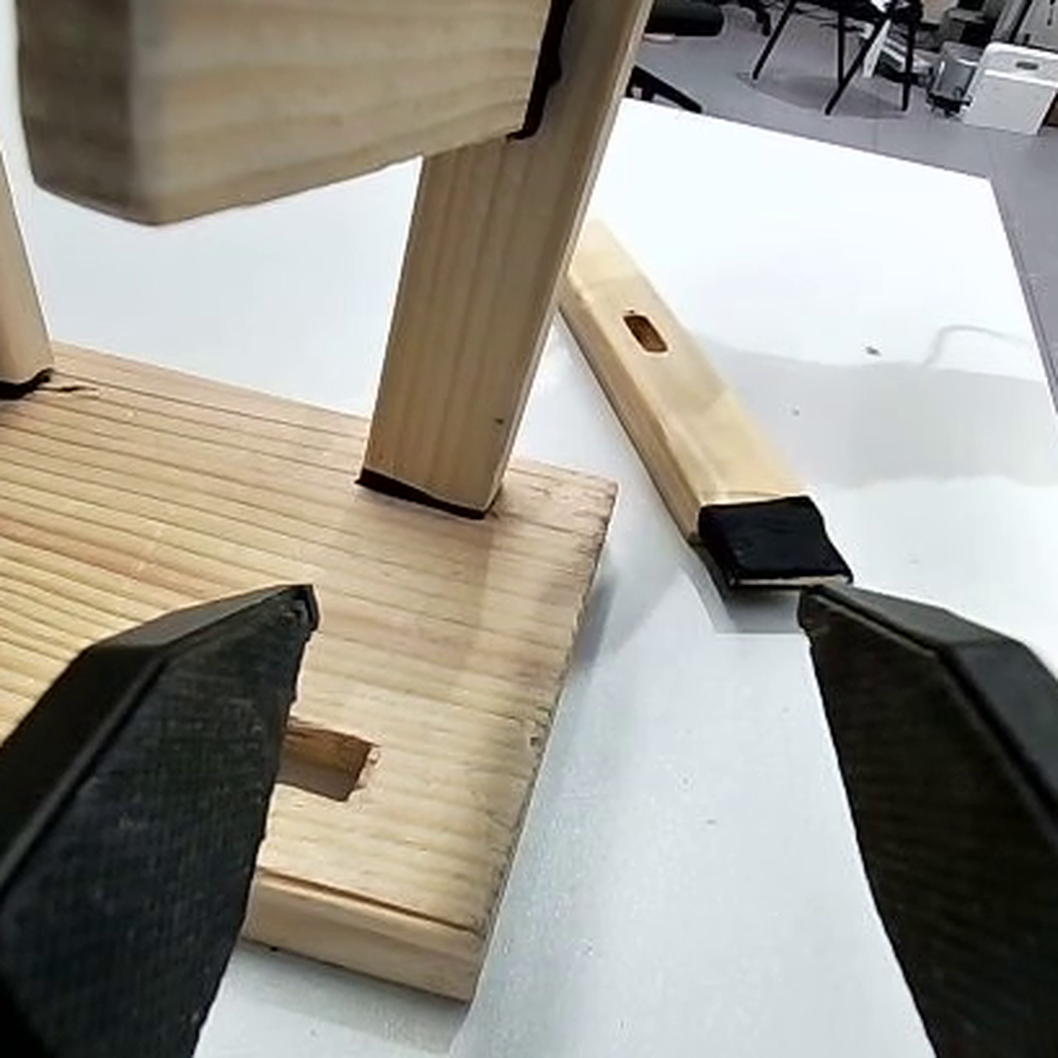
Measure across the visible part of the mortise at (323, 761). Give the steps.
True size: about 1.3 cm
Endpoints: (315, 795), (332, 730)
Size in the image = sqrt((332 - 315)^2 + (795 - 730)^2) = 67 px
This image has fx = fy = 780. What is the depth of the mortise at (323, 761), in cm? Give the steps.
Depth = focal length * true size / size in the image = 780 * 1.3 / 67 = 15.1 cm
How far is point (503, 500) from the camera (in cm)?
22.6
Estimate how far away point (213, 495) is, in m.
0.21
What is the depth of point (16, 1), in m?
0.06
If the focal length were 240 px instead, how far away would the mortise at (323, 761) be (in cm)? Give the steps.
Depth = focal length * true size / size in the image = 240 * 1.3 / 67 = 4.7 cm
